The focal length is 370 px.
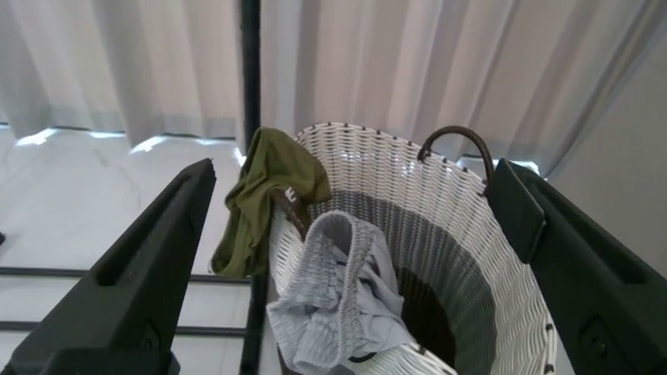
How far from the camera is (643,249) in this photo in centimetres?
88.5

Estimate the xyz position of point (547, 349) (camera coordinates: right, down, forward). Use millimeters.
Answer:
(219, 166, 384)

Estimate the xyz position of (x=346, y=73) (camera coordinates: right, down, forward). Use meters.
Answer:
(0.042, -0.389, 1.268)

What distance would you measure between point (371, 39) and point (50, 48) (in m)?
1.074

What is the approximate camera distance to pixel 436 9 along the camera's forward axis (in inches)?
44.05

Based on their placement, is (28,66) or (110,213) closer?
(110,213)

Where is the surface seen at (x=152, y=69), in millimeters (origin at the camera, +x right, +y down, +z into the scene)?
(-628, -411, 1265)

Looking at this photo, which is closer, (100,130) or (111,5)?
(111,5)

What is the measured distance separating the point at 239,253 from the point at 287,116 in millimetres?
867

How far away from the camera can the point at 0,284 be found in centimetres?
84.2

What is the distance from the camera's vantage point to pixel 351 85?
1.297 metres

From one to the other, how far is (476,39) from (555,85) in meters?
0.373

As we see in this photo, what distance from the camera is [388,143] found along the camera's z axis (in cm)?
68.9

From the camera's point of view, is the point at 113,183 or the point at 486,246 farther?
the point at 113,183

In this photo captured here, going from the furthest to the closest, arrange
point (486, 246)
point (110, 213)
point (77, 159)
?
point (77, 159) > point (110, 213) > point (486, 246)

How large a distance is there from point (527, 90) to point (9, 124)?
1841 millimetres

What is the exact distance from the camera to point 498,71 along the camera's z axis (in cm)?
128.3

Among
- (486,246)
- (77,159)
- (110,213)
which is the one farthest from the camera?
(77,159)

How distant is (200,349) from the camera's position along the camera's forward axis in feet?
2.571

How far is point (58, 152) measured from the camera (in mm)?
1245

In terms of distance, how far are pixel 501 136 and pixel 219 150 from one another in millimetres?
1082

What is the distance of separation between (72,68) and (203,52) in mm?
471

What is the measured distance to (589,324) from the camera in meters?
0.130
